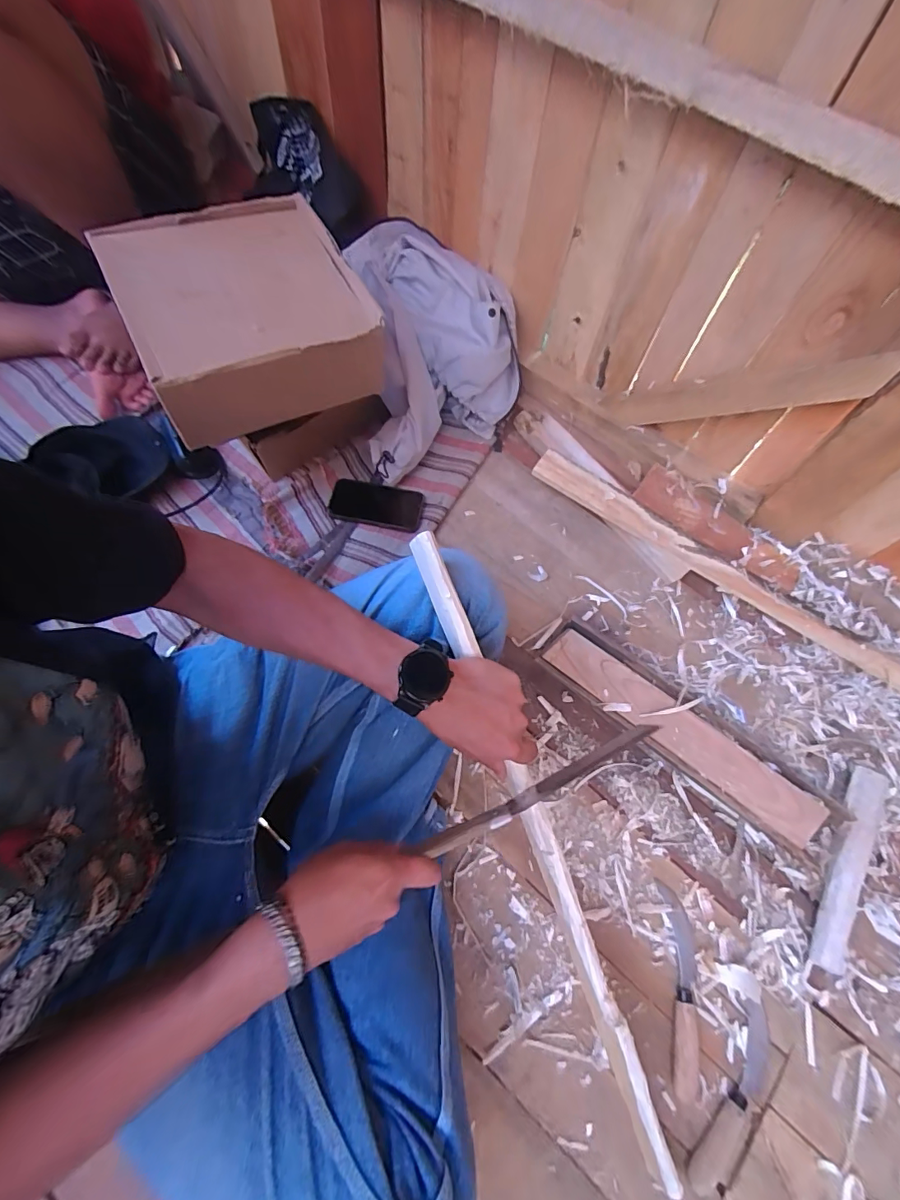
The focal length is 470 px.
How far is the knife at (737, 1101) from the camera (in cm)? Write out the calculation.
Opposite edges: (743, 967), (707, 1196)
True size across the view ≈ 25.9 cm
Size in the image = √((743 - 707)² + (1196 - 967)²) = 232 px
Depth = focal length · true size / size in the image = 470 · 25.9 / 232 = 52.5 cm
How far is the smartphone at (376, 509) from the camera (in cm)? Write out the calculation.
Opposite edges: (331, 496), (423, 513)
True size across the view ≈ 15.5 cm
Size in the image = √((423 - 331)² + (513 - 496)²) = 94 px
Depth = focal length · true size / size in the image = 470 · 15.5 / 94 = 77.5 cm
